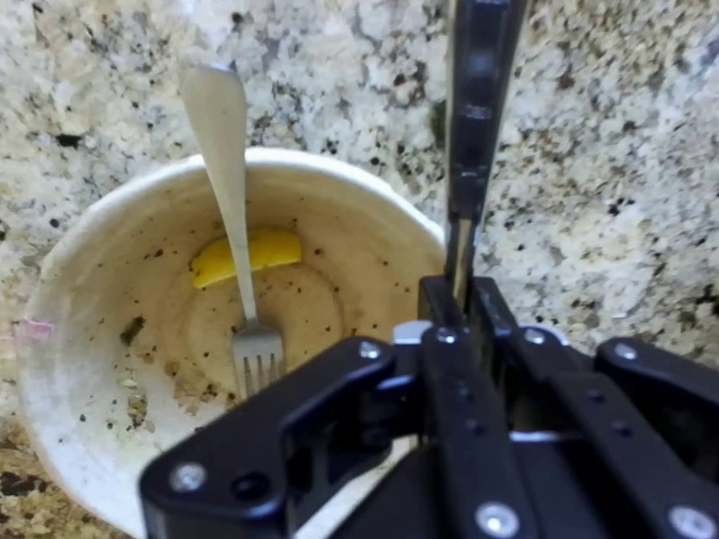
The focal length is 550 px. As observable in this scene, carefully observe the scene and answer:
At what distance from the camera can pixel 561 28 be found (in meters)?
0.275

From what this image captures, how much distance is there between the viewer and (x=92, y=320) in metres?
0.248

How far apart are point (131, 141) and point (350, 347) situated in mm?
193

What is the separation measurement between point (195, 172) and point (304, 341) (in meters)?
0.126

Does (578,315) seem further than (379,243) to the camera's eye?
Yes

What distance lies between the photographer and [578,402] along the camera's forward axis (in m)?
0.096

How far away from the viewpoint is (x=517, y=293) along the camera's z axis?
0.326 metres

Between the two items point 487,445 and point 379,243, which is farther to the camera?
point 379,243

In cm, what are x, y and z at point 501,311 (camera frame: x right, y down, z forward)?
(3.7, 1.1, 14.4)

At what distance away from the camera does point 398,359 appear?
0.415ft

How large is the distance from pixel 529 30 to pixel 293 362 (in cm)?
21.2

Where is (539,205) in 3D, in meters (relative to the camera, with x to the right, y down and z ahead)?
(0.101, -0.036, 0.308)

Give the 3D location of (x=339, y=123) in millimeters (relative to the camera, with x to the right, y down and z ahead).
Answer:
(-10, -73, 274)

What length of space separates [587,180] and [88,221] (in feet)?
0.828

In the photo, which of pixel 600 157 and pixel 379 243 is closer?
pixel 379 243

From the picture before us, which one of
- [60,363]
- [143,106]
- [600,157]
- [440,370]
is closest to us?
[440,370]

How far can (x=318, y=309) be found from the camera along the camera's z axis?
0.982 ft

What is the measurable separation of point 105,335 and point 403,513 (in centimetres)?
22.0

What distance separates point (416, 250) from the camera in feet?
0.828

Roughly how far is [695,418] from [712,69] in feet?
0.870

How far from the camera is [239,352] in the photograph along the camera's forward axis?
0.292 metres

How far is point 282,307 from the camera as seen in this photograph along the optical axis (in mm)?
296

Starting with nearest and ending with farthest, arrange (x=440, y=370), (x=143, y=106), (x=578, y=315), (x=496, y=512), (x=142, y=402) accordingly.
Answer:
(x=496, y=512) < (x=440, y=370) < (x=143, y=106) < (x=142, y=402) < (x=578, y=315)
